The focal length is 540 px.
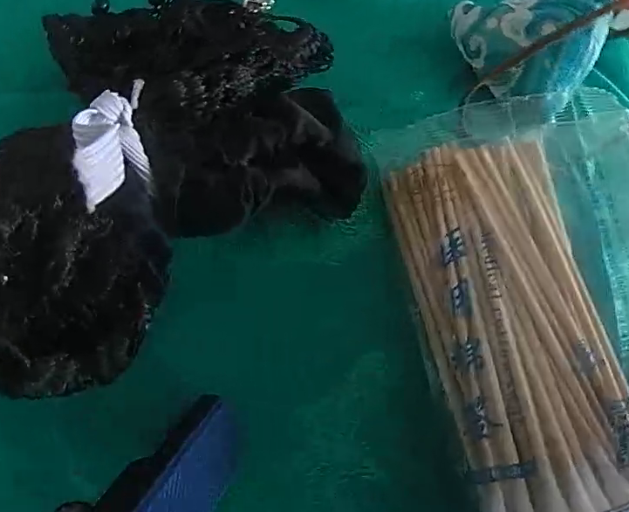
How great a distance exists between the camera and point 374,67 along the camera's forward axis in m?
0.173

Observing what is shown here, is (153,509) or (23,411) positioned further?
(23,411)

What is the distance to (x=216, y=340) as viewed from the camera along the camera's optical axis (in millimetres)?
128

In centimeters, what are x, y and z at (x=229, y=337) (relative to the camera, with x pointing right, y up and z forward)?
(-2.1, -1.9, 12.8)

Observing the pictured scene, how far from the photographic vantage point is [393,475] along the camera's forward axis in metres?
0.121

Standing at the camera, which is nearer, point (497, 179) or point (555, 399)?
point (555, 399)

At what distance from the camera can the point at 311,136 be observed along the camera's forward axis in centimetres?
12.4

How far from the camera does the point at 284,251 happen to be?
0.138 metres

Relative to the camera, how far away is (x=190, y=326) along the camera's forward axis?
0.128 m

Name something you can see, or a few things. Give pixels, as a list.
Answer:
- blue patterned pouch (535,42)

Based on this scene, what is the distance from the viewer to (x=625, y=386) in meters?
0.098

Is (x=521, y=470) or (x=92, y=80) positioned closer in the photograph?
(x=521, y=470)

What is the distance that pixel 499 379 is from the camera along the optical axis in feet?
0.344

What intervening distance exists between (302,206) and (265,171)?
0.023m

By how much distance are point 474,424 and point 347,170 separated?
6.6 centimetres

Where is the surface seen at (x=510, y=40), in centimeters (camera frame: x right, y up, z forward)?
(5.8, 6.8, 15.1)

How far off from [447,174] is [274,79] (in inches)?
1.87

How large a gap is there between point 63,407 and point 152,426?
0.023 m
